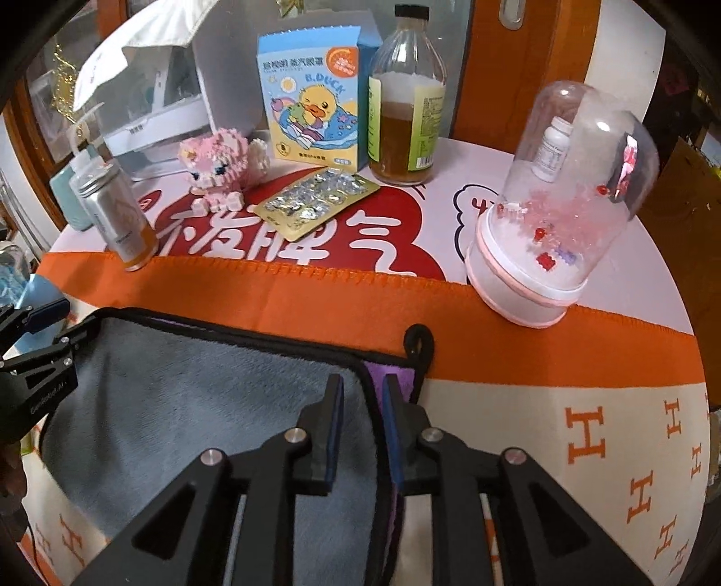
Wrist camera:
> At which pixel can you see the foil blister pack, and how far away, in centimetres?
315,203, 24.8 centimetres
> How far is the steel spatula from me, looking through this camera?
not visible
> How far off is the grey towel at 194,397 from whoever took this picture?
about 14.9 centimetres
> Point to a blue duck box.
311,94
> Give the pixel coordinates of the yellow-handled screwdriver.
no yellow-handled screwdriver in this image
